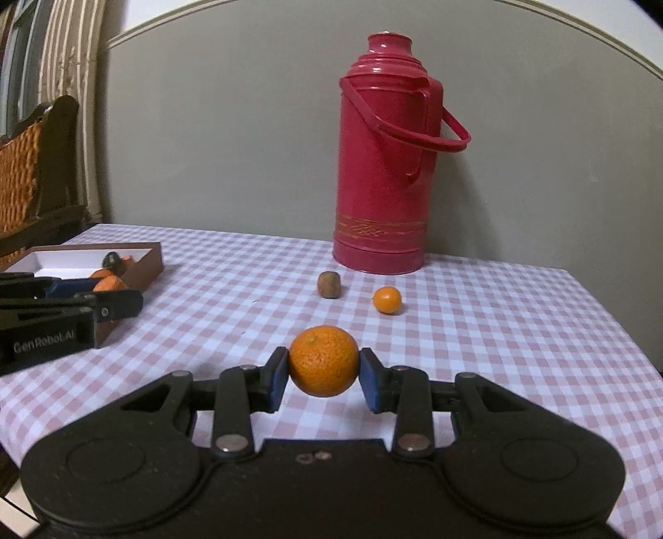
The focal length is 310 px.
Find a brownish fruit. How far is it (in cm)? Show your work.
Location: (330, 284)
Opposite edges: (329, 271), (329, 299)
Apparent size = 299 - 271 = 28 px
True size ≈ 3.5 cm
Distance from the camera = focal length * true size / apparent size = 310 * 3.5 / 28 = 38.8 cm
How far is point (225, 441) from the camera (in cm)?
5.6
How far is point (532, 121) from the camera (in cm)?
42.4
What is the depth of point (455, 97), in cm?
45.0
